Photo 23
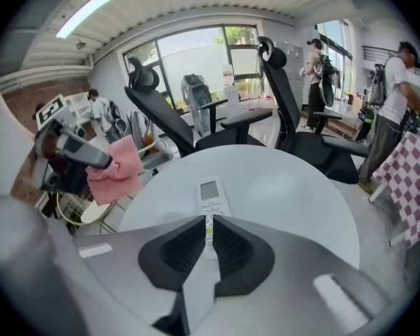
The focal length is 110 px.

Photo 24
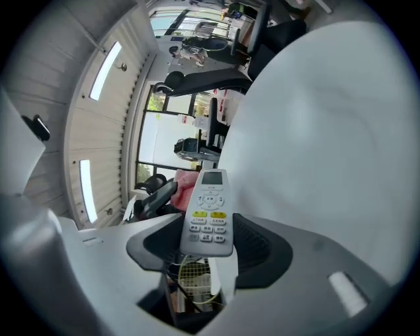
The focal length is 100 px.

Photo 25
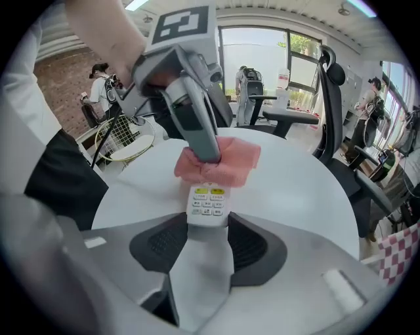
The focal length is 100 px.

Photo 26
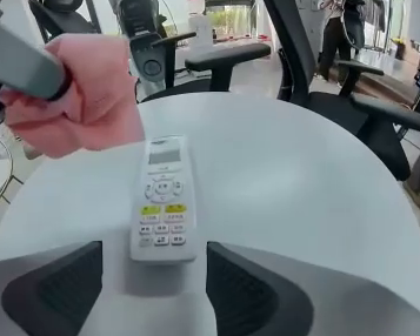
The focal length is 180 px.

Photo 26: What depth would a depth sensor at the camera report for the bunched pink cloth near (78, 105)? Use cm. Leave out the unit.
7.7

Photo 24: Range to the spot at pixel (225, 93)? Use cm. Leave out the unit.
244.7

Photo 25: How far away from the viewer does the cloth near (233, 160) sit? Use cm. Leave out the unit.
11.5

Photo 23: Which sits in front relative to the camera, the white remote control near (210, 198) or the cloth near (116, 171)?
cloth

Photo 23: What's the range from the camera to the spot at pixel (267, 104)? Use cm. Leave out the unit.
239.4

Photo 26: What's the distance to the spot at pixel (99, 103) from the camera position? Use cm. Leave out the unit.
8.3

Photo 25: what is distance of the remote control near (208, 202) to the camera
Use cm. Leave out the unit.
11.0

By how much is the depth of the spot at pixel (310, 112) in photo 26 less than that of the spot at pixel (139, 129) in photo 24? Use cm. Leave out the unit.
251.5

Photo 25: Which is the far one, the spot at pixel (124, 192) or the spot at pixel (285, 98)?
spot at pixel (285, 98)

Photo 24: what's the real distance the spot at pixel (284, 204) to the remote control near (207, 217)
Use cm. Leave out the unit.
9.0

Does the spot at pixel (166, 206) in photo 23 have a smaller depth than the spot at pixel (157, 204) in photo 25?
no

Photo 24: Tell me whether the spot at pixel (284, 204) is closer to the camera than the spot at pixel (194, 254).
no

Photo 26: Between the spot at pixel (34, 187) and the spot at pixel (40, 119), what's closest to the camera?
spot at pixel (40, 119)

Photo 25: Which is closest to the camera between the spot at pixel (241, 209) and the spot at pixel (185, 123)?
spot at pixel (185, 123)

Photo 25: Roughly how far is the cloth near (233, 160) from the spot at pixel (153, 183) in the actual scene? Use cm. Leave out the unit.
15.2

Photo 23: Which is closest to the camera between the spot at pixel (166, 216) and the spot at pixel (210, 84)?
spot at pixel (166, 216)

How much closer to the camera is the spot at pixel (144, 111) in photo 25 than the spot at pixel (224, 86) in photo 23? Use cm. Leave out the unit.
192.9

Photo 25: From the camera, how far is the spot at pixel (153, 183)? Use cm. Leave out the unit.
17.3

